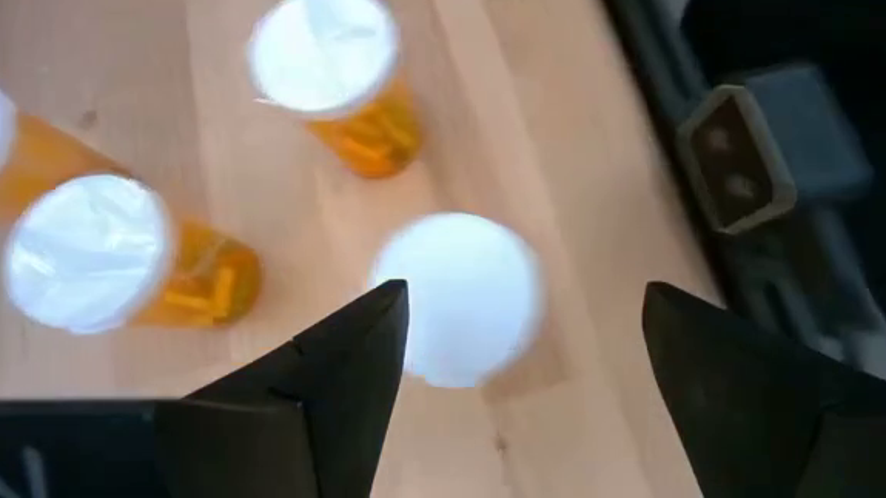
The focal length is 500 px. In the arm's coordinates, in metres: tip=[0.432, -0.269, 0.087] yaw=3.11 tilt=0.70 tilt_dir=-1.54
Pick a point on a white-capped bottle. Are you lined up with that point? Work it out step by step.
White-capped bottle: at (450, 318)
Where the gripper would land, going straight down: (522, 326)
Error right in the picture ≈ -0.018 m
Error up in the picture ≈ 0.002 m
Picture right, in the arm's axes = (cos(yaw), sin(yaw)) = (cos(3.11), sin(3.11)) = (-1.000, 0.032)
Picture up, in the arm's axes = (-sin(yaw), cos(yaw)) = (-0.032, -1.000)
Move = error right × picture right + error up × picture up = -0.018 × (-1.000, 0.032) + 0.002 × (-0.032, -1.000) = (0.018, -0.003) m
New position = tip + move = (0.432, -0.269) + (0.018, -0.003) = (0.450, -0.272) m
Length of the move = √(0.018² + (-0.003)²) = 0.018 m
Lined up (within 0.02 m)? 0.018 < 0.02, so yes
